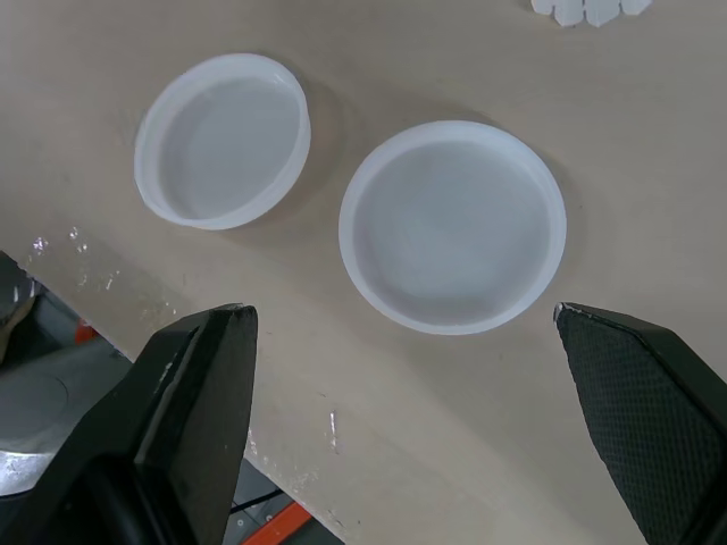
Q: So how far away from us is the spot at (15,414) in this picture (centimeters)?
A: That's 32.6 centimeters.
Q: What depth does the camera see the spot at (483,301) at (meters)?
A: Maybe 0.125 meters.
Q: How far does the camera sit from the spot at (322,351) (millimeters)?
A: I'd estimate 136 millimeters.
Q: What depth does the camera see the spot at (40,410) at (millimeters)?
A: About 329 millimeters.
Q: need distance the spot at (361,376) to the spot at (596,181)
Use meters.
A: My estimate is 0.089 meters.
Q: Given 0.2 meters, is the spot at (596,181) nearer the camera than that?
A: yes
